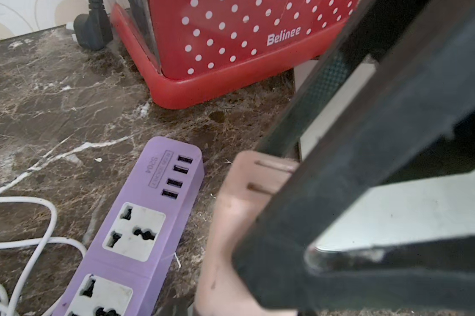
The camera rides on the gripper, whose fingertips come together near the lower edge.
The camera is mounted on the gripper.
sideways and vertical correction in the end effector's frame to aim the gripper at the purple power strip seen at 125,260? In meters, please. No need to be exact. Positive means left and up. [0.07, -0.06]
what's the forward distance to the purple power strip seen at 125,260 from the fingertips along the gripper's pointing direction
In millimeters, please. 76
